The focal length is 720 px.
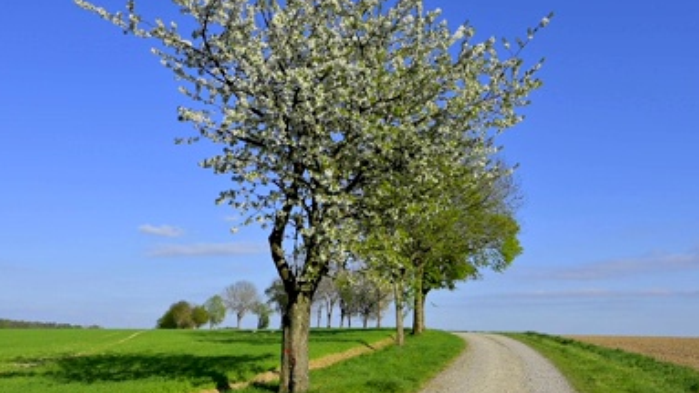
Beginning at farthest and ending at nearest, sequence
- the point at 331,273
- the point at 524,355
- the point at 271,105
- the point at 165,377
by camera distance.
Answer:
the point at 524,355
the point at 165,377
the point at 331,273
the point at 271,105

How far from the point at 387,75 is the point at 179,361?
2816cm

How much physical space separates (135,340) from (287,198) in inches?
2404

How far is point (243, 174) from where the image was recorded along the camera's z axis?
2283cm

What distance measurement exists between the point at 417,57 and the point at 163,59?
8.31 meters

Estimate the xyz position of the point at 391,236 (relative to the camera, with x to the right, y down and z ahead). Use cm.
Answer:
(142, 132, 2417)

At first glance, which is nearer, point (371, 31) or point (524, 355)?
point (371, 31)

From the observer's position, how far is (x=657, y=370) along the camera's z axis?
1463 inches

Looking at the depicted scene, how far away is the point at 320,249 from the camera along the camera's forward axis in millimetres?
23501

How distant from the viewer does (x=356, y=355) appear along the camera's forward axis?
46496mm

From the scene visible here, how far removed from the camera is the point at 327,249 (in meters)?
23.2

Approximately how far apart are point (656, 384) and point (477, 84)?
48.5 ft

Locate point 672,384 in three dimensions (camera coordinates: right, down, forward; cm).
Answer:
(1341, 781, 2934)

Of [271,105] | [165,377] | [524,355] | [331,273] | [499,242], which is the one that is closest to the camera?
[271,105]

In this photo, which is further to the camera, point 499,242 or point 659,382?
point 499,242

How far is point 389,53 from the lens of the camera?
24.4m

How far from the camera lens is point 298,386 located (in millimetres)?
24174

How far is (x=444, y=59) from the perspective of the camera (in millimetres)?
24589

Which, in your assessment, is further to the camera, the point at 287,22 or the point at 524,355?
the point at 524,355

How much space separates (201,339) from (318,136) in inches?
2440

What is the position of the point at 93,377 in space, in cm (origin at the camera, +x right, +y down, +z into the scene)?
(-1247, 884, 3747)

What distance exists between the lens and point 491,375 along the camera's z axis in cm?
3304

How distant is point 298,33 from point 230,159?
4.56 m
